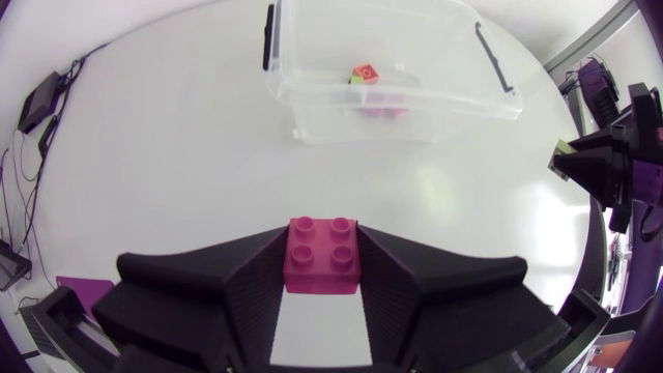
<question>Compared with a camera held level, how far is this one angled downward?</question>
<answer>~77 degrees</answer>
